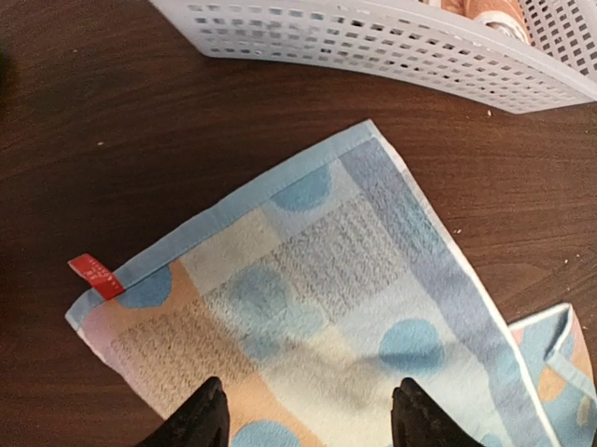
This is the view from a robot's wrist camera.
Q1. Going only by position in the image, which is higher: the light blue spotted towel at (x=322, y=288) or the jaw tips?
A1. In the image, the light blue spotted towel at (x=322, y=288) appears higher than the jaw tips.

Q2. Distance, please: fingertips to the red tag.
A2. The gap is 16.3 cm.

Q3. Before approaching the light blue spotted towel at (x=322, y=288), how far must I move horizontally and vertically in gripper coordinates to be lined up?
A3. It's 0.8 cm right and 2.4 cm down.

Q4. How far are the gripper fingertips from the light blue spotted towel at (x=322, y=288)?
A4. Looks like 10.1 cm.

